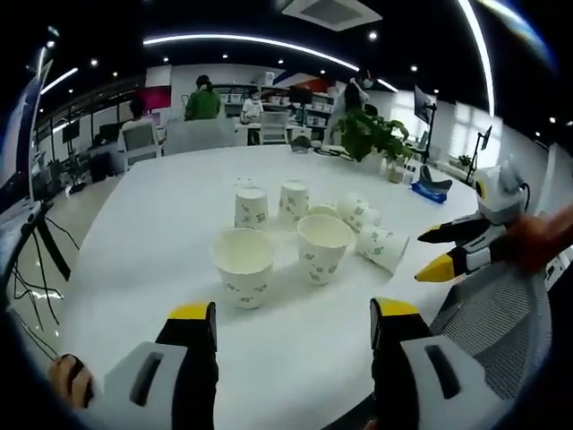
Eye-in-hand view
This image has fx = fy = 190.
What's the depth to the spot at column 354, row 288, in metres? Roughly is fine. Approx. 0.3 meters.
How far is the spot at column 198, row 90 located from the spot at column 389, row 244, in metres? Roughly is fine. Approx. 2.6 meters.
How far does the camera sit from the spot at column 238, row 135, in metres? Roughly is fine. Approx. 2.7 meters.
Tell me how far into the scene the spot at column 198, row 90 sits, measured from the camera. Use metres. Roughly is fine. Approx. 1.8 meters.
